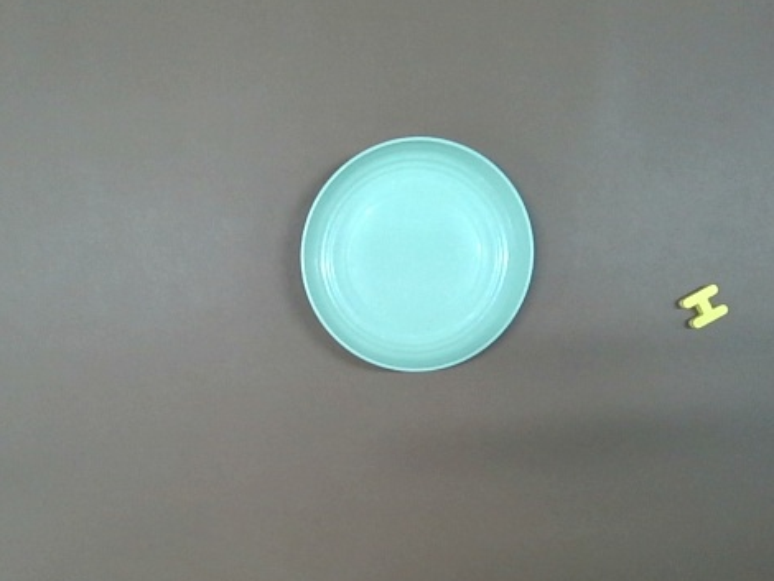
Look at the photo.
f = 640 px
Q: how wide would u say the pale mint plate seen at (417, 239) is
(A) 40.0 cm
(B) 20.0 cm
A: (B)
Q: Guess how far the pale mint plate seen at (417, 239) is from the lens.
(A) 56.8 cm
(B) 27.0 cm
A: (A)
